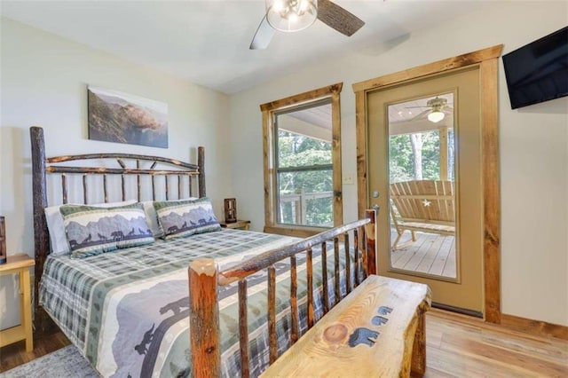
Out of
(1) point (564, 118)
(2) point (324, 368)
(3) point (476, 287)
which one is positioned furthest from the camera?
(3) point (476, 287)

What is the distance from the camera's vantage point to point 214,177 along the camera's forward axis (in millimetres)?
3609

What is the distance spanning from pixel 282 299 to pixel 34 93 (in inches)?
101

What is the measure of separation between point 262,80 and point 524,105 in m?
2.56

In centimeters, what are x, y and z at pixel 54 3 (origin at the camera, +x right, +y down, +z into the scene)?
(-164, -133, 191)

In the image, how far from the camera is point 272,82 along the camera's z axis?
332cm

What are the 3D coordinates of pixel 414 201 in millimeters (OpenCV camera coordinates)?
(1218, 120, 2488)

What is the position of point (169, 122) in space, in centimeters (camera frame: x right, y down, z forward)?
(-134, -77, 311)

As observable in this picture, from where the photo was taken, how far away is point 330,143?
9.63ft

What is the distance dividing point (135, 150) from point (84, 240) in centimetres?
117

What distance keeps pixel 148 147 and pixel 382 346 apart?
2848 mm

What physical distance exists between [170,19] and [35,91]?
4.13 ft

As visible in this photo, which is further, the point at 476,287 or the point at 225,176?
the point at 225,176

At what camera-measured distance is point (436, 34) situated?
7.36 feet

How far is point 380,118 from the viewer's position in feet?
8.44

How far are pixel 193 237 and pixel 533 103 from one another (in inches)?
111

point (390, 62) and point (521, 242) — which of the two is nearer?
point (521, 242)

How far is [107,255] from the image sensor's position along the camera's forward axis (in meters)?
1.95

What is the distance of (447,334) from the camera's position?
194 cm

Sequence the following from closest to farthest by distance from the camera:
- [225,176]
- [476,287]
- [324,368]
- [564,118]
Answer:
[324,368]
[564,118]
[476,287]
[225,176]

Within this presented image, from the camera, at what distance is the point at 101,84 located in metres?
2.56

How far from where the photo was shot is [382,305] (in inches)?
54.1

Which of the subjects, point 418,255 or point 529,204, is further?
point 418,255
